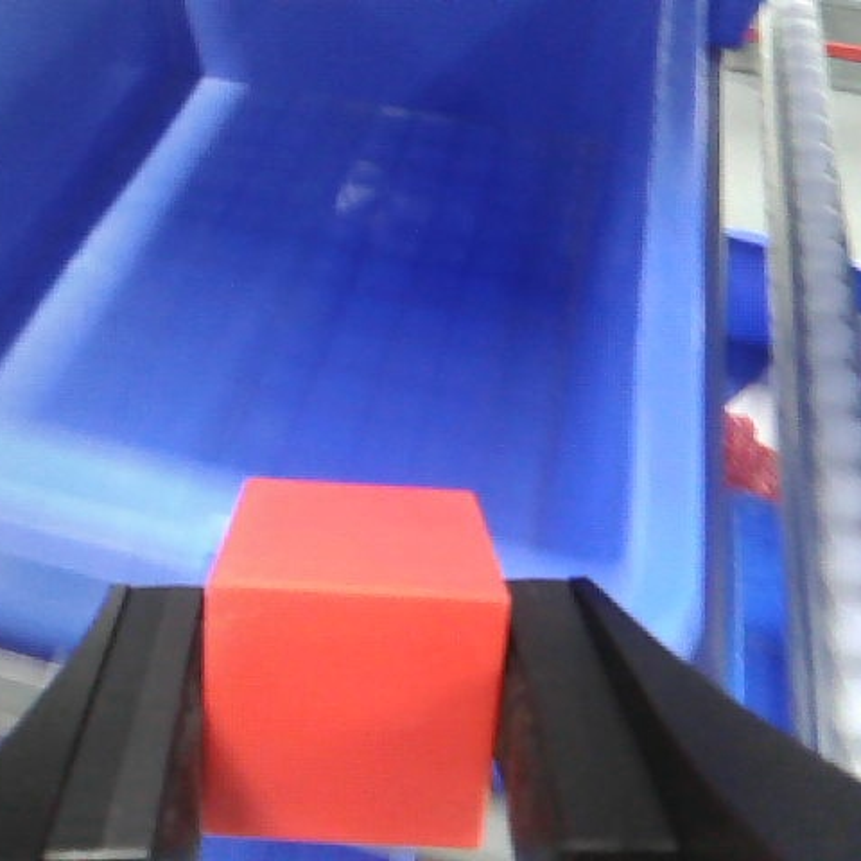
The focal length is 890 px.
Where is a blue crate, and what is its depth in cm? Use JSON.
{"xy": [365, 343], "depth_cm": 49.6}
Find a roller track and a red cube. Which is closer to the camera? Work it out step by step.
Roller track: at (833, 415), depth ≈ 48.5 cm
Red cube: at (354, 653), depth ≈ 9.9 cm
Depths: 9.9 < 48.5
Answer: red cube
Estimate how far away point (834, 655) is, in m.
0.40
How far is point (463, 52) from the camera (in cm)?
59.0
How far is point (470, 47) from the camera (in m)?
0.59
